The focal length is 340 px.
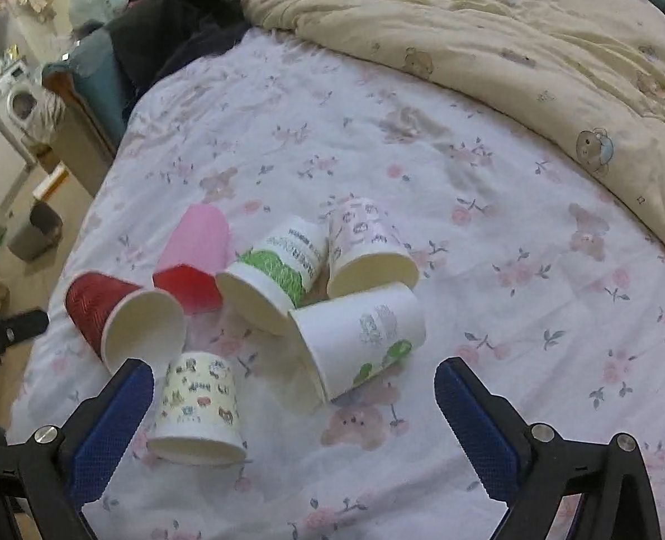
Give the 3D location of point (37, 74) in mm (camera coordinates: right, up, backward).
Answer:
(-2417, 1670, -1716)

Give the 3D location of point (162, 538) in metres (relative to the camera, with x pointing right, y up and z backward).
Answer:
(-0.119, -0.204, -0.175)

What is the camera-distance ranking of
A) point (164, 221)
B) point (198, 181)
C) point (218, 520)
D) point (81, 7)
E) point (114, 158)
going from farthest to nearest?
point (81, 7) > point (114, 158) > point (198, 181) > point (164, 221) > point (218, 520)

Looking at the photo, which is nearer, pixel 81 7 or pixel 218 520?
pixel 218 520

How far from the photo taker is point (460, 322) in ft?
0.872

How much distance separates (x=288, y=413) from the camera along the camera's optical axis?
0.799ft

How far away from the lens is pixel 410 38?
43.5cm

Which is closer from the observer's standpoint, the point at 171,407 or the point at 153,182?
the point at 171,407

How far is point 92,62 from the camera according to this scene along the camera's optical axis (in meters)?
0.435

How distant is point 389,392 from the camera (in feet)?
0.795

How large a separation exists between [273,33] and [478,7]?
515mm

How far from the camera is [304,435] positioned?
9.08 inches

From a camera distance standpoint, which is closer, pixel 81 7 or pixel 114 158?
pixel 114 158

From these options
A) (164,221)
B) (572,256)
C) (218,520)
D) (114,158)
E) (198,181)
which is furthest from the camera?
(114,158)

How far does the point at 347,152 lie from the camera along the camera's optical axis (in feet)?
1.338

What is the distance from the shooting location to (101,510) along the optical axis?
0.184 m

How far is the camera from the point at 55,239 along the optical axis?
1182mm

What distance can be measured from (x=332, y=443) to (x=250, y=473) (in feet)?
0.213

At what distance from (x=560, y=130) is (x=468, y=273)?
22.1cm

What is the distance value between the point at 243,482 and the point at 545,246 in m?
0.324

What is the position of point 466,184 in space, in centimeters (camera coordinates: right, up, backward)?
(14.6, 9.0, -34.1)

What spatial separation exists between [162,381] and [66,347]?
136 mm

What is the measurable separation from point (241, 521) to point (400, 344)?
0.168m
